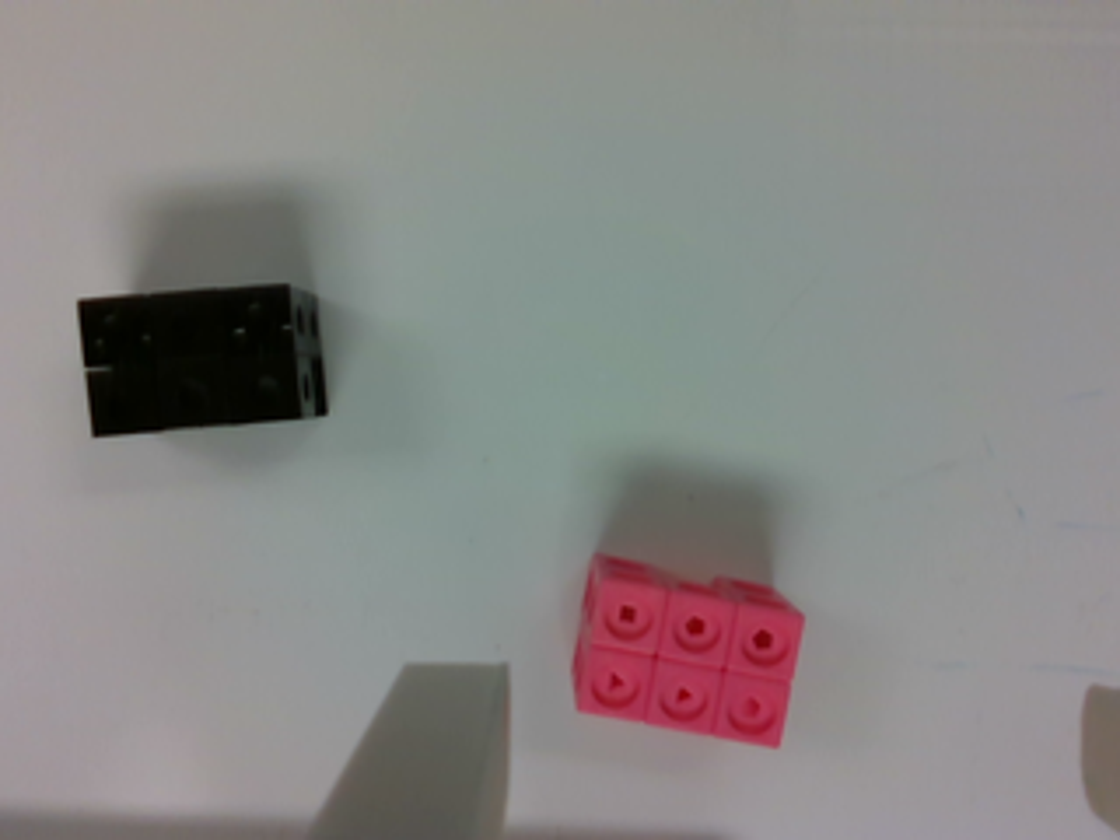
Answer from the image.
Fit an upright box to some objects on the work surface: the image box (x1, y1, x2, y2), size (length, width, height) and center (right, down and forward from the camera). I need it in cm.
- black plastic block: [224, 287, 322, 357], [2.3, 1.9, 3.5], [-8.2, -2.8, 31.8] cm
- black plastic block: [228, 357, 326, 424], [2.1, 1.7, 3.5], [-8.2, -0.9, 31.9] cm
- pink plastic block: [581, 556, 668, 654], [2.2, 2.2, 3.9], [1.8, 5.3, 32.3] cm
- pink plastic block: [714, 578, 805, 679], [2.2, 2.1, 4.0], [5.7, 6.0, 32.5] cm

